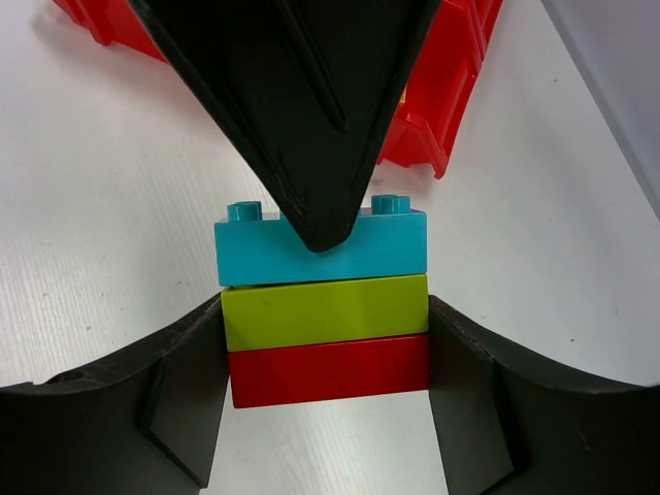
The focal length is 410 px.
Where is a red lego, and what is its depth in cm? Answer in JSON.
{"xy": [390, 365], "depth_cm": 12.6}
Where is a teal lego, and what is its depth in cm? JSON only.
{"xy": [260, 252], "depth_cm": 11.8}
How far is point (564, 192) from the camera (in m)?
0.376
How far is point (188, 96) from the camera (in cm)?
33.8
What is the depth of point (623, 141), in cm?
41.0
